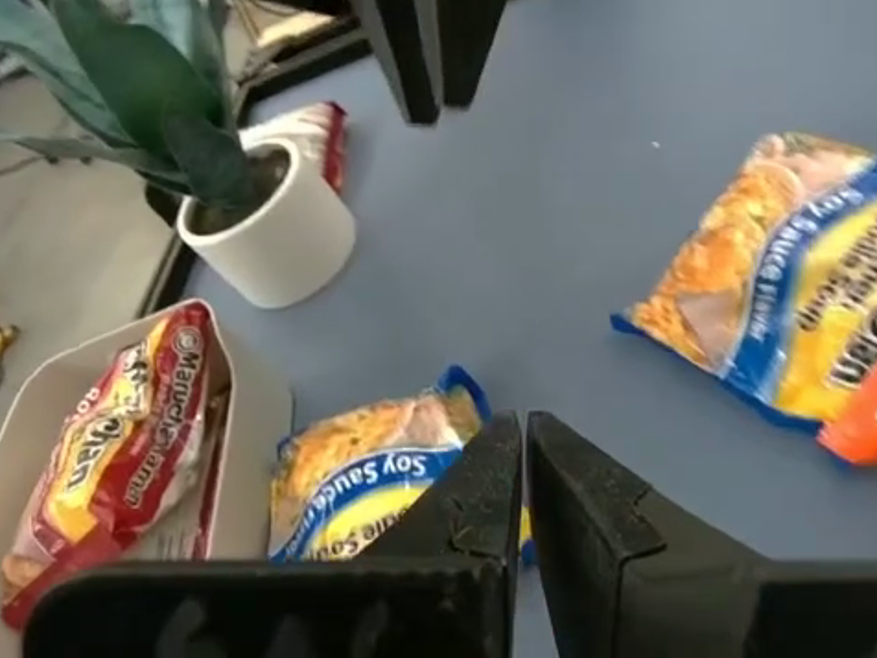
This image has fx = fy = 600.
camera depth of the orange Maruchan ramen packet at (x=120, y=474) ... 26.0 cm
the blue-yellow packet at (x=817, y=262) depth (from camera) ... 24.1 cm
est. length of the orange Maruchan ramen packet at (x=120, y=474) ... 16.1 cm
